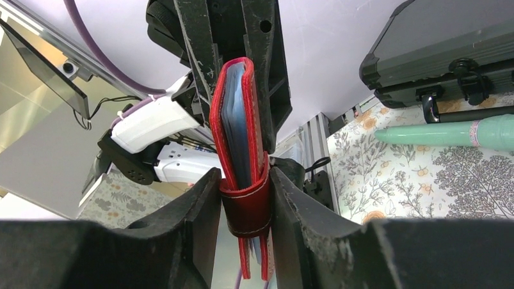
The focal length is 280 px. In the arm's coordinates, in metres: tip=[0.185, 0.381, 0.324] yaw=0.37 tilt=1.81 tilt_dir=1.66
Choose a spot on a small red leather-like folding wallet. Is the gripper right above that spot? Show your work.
Small red leather-like folding wallet: at (245, 199)
Going straight down, the gripper lands: below the image
Error right in the image ≈ 0.004 m
Error up in the image ≈ -0.026 m (measured in the arm's xy plane; from this camera angle, the point appears above the landing spot)
Image right, in the arm's axes = (cos(yaw), sin(yaw)) = (cos(0.37), sin(0.37)) = (0.932, 0.362)
Image up, in the arm's axes = (-sin(yaw), cos(yaw)) = (-0.362, 0.932)
Move = error right * image right + error up * image up = 0.004 * (0.932, 0.362) + (-0.026) * (-0.362, 0.932) = (0.013, -0.023) m
Target = tip + move = (0.185, 0.381) + (0.013, -0.023) = (0.198, 0.358) m
Length of the move = sqrt(0.013^2 + (-0.023)^2) = 0.026 m
Lined up (within 0.02 m)? 0.026 >= 0.02, so no
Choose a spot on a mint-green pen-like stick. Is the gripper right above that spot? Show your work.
Mint-green pen-like stick: at (488, 132)
Going straight down, the gripper lands: below the image
Error right in the image ≈ 0.146 m
Error up in the image ≈ 0.175 m
Image right, in the arm's axes = (cos(yaw), sin(yaw)) = (cos(0.37), sin(0.37)) = (0.932, 0.362)
Image up, in the arm's axes = (-sin(yaw), cos(yaw)) = (-0.362, 0.932)
Move = error right * image right + error up * image up = 0.146 * (0.932, 0.362) + 0.175 * (-0.362, 0.932) = (0.073, 0.216) m
Target = tip + move = (0.185, 0.381) + (0.073, 0.216) = (0.258, 0.597) m
Length of the move = sqrt(0.073^2 + 0.216^2) = 0.228 m
Lined up (within 0.02 m)? 0.228 >= 0.02, so no
